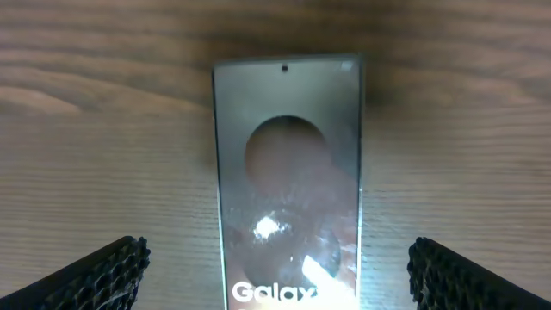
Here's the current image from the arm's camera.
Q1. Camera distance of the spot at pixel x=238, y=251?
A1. Estimated at 15cm.

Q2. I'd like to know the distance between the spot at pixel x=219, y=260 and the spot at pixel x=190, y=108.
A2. Approximately 9cm.

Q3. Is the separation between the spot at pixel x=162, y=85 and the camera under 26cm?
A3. yes

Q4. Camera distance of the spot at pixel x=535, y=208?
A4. I'd estimate 15cm.

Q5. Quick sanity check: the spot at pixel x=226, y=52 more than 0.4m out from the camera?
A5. no

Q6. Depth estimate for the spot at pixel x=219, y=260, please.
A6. The spot at pixel x=219, y=260 sits about 17cm away.

